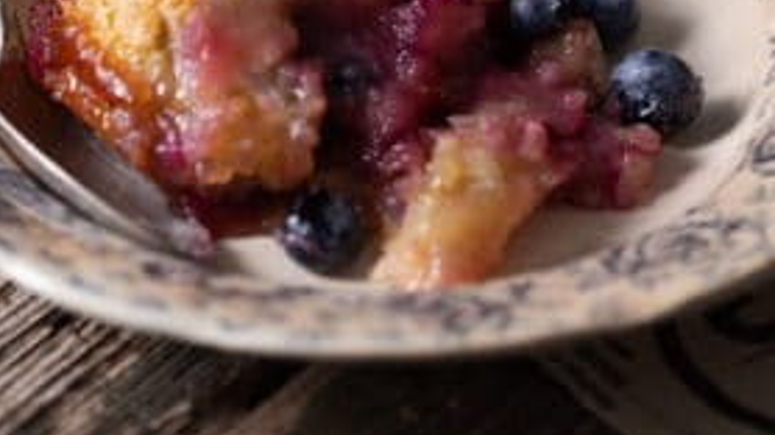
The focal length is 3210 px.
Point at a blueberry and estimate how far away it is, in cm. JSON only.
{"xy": [656, 90], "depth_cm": 54.4}
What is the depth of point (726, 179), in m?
0.53
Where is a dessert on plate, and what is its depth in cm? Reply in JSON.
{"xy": [358, 54], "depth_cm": 54.0}
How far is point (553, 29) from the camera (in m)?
0.55
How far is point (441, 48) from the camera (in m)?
0.54
